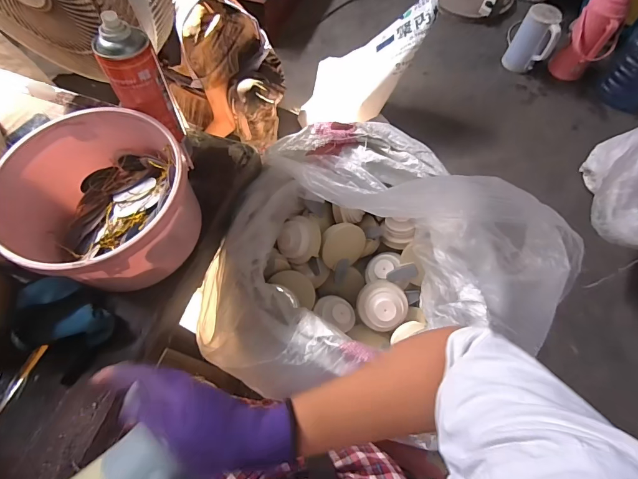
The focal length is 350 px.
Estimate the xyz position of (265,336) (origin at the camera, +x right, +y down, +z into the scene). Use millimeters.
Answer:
(-76, 138, 506)

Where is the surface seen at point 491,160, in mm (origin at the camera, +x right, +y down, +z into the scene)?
(710, -325, 1461)

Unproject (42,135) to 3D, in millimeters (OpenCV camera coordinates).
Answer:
(-343, -129, 439)

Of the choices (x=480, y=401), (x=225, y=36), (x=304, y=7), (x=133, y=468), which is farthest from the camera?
(x=304, y=7)

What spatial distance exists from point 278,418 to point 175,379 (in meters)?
0.10

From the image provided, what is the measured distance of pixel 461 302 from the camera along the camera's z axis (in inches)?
19.19

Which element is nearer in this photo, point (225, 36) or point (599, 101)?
point (225, 36)

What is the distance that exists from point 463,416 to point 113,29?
0.52 m

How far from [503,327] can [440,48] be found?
174.7cm

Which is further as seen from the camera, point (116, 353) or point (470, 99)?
point (470, 99)

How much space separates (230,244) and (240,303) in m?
0.09

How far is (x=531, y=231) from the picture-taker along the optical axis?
0.56 m

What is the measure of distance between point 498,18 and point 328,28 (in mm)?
910

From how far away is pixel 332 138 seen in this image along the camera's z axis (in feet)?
1.93

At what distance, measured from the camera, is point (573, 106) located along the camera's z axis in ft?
5.48

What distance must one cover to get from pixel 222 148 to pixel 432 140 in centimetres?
117.1

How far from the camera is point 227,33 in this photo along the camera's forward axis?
1.09m

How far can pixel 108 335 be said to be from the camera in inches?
18.19

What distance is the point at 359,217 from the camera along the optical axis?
26.40 inches

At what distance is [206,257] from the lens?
548 millimetres

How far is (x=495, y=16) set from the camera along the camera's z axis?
6.194 ft

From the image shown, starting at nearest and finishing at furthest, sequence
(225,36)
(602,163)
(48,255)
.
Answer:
(48,255) < (225,36) < (602,163)

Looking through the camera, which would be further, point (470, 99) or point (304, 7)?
point (304, 7)
